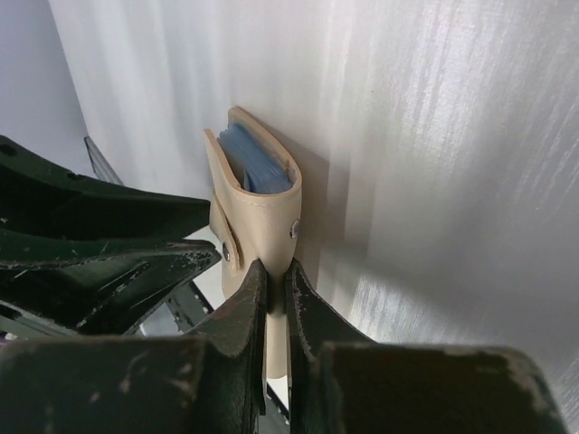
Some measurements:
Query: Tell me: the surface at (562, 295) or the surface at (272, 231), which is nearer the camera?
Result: the surface at (562, 295)
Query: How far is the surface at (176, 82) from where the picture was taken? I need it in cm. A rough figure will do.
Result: 22 cm
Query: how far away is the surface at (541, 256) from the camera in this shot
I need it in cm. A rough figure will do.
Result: 8 cm
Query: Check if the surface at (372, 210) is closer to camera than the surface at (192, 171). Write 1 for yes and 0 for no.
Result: 1
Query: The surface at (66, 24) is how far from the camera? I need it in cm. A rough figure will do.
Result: 45 cm
